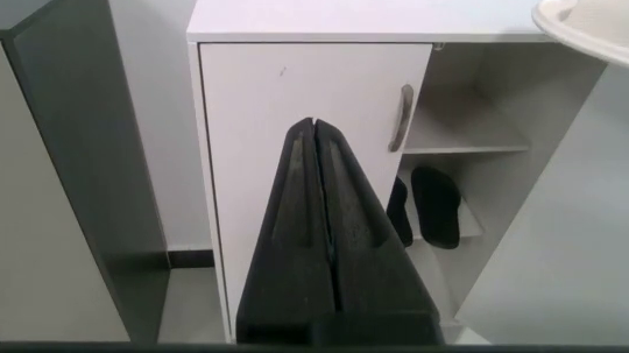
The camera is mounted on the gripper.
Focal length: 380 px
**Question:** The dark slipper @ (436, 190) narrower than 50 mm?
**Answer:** no

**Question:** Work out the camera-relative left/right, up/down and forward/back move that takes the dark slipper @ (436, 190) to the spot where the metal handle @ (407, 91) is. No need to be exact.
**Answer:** 171 mm to the left, then 160 mm up, then 335 mm back

